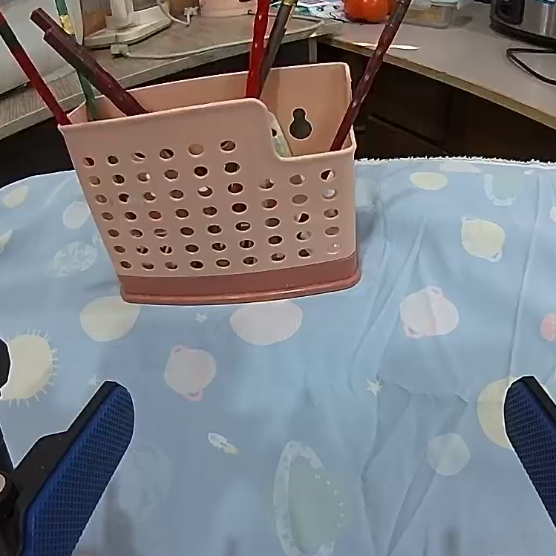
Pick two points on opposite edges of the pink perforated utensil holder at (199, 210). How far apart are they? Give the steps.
Physical size ~ 16.2 cm
Opposite edges: (202, 77), (228, 302)
Size in pixels = sqrt((228 - 202)**2 + (302 - 77)**2) = 226 px
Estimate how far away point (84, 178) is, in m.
0.275
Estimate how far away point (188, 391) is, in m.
0.273
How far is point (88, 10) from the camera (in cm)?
79.3
